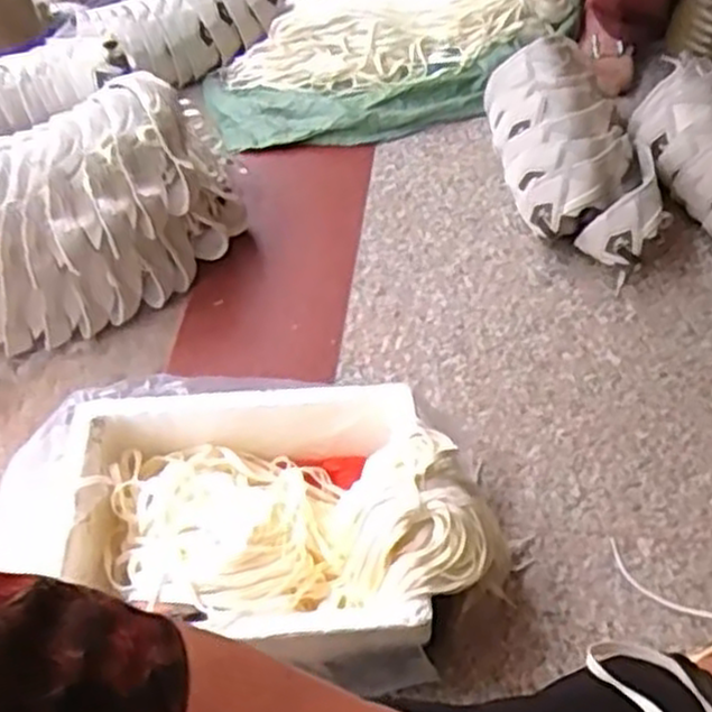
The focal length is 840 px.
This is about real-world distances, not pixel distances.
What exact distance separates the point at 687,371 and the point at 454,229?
394mm

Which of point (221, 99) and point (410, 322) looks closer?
point (410, 322)

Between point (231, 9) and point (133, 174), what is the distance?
528 mm

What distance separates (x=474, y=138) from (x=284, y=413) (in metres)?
0.663

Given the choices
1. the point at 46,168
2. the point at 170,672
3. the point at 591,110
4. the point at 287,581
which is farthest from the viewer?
the point at 591,110

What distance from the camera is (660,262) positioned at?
1.158 m

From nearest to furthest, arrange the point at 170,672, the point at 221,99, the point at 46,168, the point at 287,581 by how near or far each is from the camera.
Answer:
the point at 170,672, the point at 287,581, the point at 46,168, the point at 221,99

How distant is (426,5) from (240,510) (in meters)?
1.036

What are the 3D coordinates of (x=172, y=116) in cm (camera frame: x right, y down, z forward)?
(-23.4, -30.9, 110.0)

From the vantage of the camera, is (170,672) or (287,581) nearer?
(170,672)

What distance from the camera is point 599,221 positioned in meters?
1.093

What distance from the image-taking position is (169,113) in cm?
109.9

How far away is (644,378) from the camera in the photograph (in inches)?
41.06

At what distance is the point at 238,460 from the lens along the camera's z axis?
0.894 metres

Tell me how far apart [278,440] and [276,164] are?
1.903 ft

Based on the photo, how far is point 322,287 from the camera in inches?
44.55

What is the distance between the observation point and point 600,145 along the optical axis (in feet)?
3.660

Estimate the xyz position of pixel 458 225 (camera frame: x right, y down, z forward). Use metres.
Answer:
(0.152, -0.194, 1.233)

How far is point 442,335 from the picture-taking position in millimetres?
1106

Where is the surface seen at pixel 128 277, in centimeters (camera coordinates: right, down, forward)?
(-30.6, -10.7, 116.8)

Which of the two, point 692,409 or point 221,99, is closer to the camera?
point 692,409

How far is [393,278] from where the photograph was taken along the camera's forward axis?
1.167 metres

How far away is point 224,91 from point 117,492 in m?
0.869
